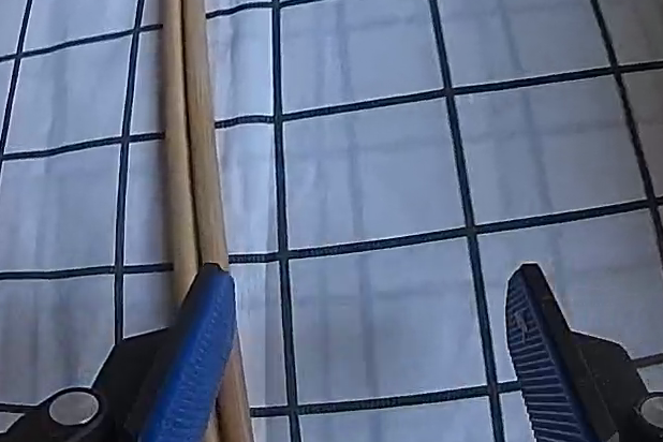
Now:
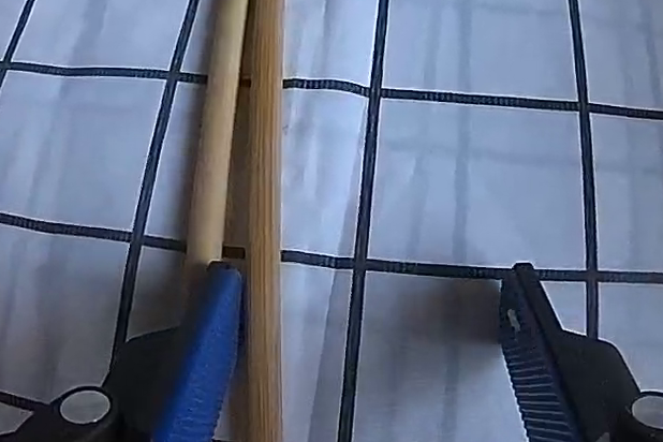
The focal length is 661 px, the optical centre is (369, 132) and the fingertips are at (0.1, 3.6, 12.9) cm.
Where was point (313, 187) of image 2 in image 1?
[240, 202]
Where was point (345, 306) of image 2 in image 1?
[277, 289]
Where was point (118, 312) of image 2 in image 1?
[116, 329]
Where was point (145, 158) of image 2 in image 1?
[115, 208]
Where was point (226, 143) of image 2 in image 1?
[186, 179]
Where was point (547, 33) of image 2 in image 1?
[414, 36]
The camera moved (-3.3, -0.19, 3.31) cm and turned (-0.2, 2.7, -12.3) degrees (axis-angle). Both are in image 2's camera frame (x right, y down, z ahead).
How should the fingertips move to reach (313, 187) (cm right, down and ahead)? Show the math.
Match in image 1: (240, 202)
Lens distortion: small
Without the rotation = (240, 202) rotated by (0.2, -2.7, 12.3) degrees = (196, 168)
Shift in x = 196 − 313 = -117 px
Pixels from centre = 196 − 369 = -173 px
Depth = (focal length × move right − pixels from centre × move ahead) / shift = (661 × (-3.3) − (-173) × 3.31) / (-117) = (-2181.3 − (-572.63)) / (-117) = -1608.67 / (-117) = 13.7 cm
Right of the camera = (x − centre x) × depth / focal length = (313 − 369) × 13.7 / 661 = -1.2 cm
Down from the camera = (y − centre y) × depth / focal length = (187 − 132) × 13.7 / 661 = 1.1 cm
From the fingertips = (right, down, depth) − fingertips = (-1.2, 1.1, 13.7) − (0.1, 3.6, 12.9) = (-1.3, -2.5, 0.8) cm
Between the fingers? no
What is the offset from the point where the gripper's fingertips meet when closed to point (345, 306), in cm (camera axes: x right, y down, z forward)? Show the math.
Match in image 1: (277, 289)
Lens distortion: small
Without the rotation = (277, 289) rotated by (0.2, -2.7, 12.3) degrees = (214, 261)
Shift in x = 214 − 345 = -131 px
Pixels from centre = 214 − 369 = -155 px
Depth = (focal length × move right − pixels from centre × move ahead) / shift = (661 × (-3.3) − (-155) × 3.31) / (-131) = (-2181.3 − (-513.05)) / (-131) = -1668.25 / (-131) = 12.7 cm
Right of the camera = (x − centre x) × depth / focal length = (345 − 369) × 12.7 / 661 = -0.5 cm
Down from the camera = (y − centre y) × depth / focal length = (306 − 132) × 12.7 / 661 = 3.3 cm
From the fingertips = (right, down, depth) − fingertips = (-0.5, 3.3, 12.7) − (0.1, 3.6, 12.9) = (-0.6, -0.3, -0.2) cm
Between the fingers? yes
